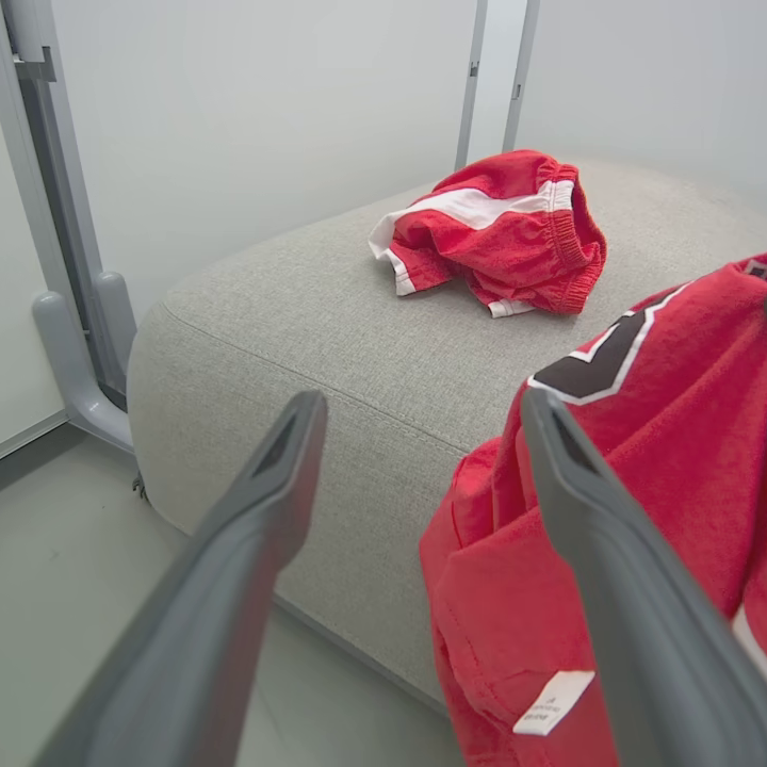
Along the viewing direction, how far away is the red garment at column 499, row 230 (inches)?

15 in.

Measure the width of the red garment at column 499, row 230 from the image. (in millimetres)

Close to 120 mm.

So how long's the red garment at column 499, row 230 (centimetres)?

Roughly 19 cm at its longest.

